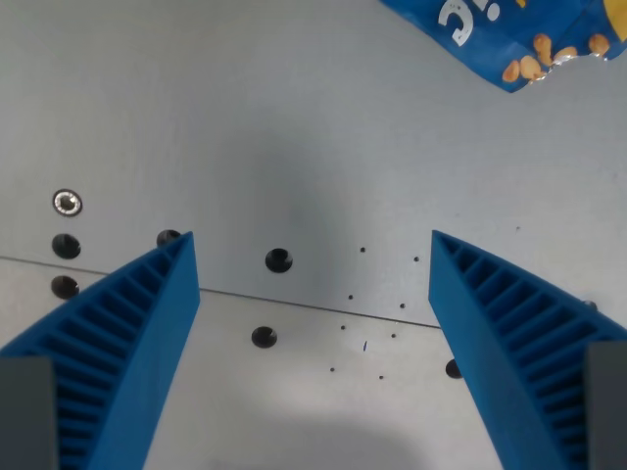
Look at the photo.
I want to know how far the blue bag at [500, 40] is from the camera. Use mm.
305 millimetres
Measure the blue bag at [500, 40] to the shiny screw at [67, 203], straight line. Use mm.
269 millimetres
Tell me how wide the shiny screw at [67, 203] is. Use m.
0.018 metres
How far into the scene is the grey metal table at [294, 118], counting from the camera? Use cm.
34.7 centimetres
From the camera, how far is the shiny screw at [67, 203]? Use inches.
14.6 inches
